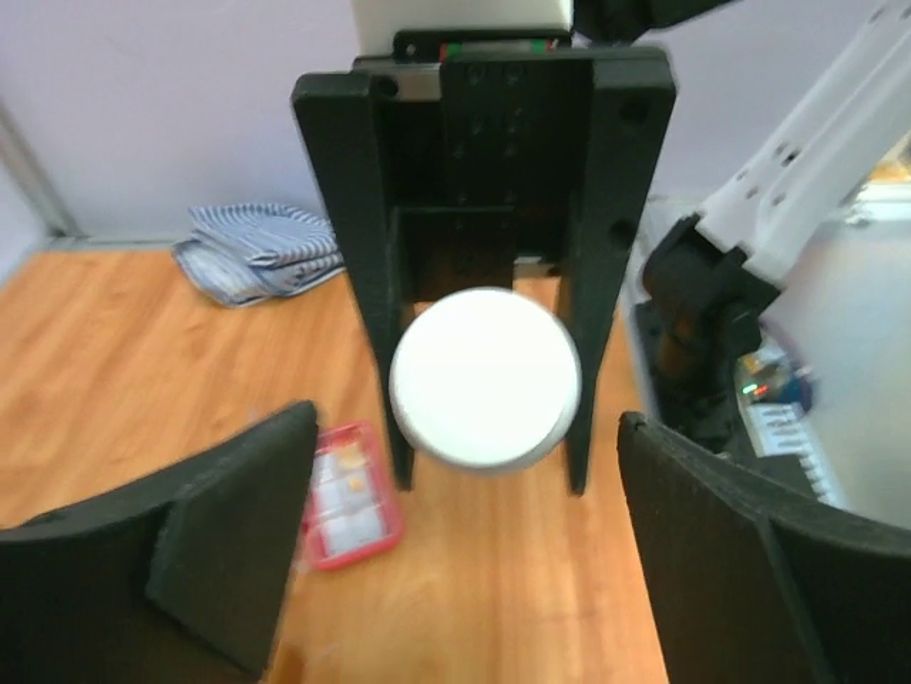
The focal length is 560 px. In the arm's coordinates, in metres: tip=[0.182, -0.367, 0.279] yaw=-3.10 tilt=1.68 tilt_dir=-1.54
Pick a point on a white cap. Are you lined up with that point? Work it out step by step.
White cap: at (486, 364)
Spot straight below the gripper: (461, 416)
Offset right in the image ≈ 0.008 m
Offset up in the image ≈ -0.009 m (measured in the arm's xy plane; from this camera angle, the point appears above the landing spot)
Image right, in the arm's axes = (cos(yaw), sin(yaw)) = (cos(-3.10), sin(-3.10)) = (-0.999, -0.042)
Image up, in the arm's axes = (-sin(yaw), cos(yaw)) = (0.042, -0.999)
Move = offset right × image right + offset up × image up = 0.008 × (-0.999, -0.042) + (-0.009) × (0.042, -0.999) = (-0.008, 0.009) m
New position = tip + move = (0.182, -0.367) + (-0.008, 0.009) = (0.174, -0.358) m
Length of the move = √((-0.008)² + 0.009²) = 0.012 m
Lined up (within 0.02 m)? 0.012 < 0.02, so yes
